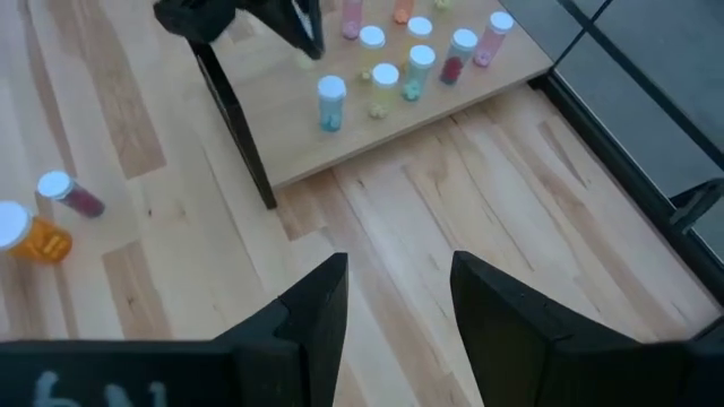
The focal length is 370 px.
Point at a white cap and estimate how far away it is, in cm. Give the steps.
Position in the image: (16, 218)
Edge pixels: (15, 202), (15, 244)
Apparent size = 244 - 202 = 42 px
True size: about 3.7 cm
Distance = focal length * true size / apparent size = 370 * 3.7 / 42 = 32.6 cm
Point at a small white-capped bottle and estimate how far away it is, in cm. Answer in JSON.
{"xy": [330, 85], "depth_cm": 35.1}
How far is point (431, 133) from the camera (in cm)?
47.3
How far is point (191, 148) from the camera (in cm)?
42.8
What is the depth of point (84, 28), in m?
0.477
